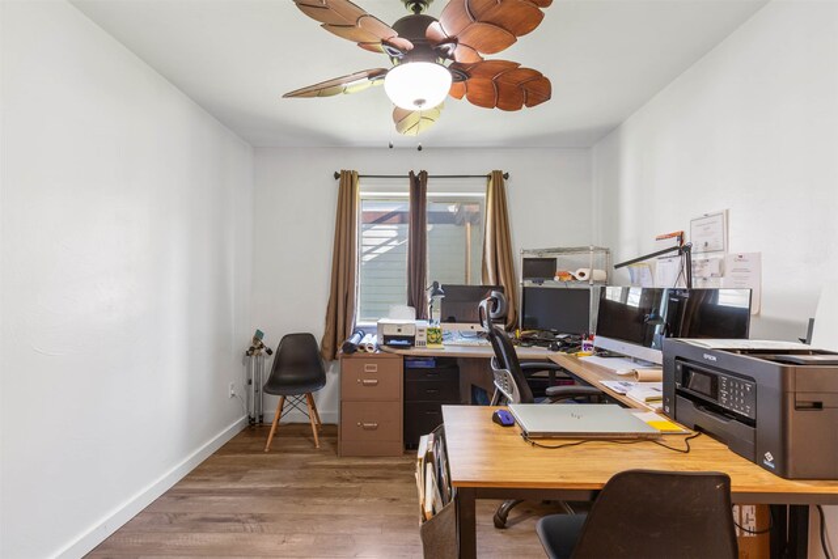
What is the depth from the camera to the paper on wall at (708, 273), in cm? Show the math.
Edges: (691, 271), (724, 271)
Actual size across the line of sight ≈ 17.7 cm
Size in pixels = 724 - 691 = 33 px
Focal length ≈ 380 px
Distance from the camera = focal length * actual size / size in pixels = 380 * 17.7 / 33 = 203.8 cm
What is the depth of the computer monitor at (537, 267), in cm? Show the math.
Edges: (521, 268), (557, 268)
Actual size across the line of sight ≈ 30.2 cm
Size in pixels = 557 - 521 = 36 px
Distance from the camera = focal length * actual size / size in pixels = 380 * 30.2 / 36 = 318.8 cm
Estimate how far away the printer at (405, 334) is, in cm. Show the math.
Edges: (377, 333), (427, 335)
Actual size across the line of sight ≈ 39.7 cm
Size in pixels = sqrt((427 - 377)^2 + (335 - 333)^2) = 50 px
Distance from the camera = focal length * actual size / size in pixels = 380 * 39.7 / 50 = 301.7 cm
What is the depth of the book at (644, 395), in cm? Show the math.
Edges: (625, 394), (662, 393)
Actual size across the line of sight ≈ 17.1 cm
Size in pixels = sqrt((662 - 625)^2 + (394 - 393)^2) = 37 px
Distance from the camera = focal length * actual size / size in pixels = 380 * 17.1 / 37 = 175.6 cm
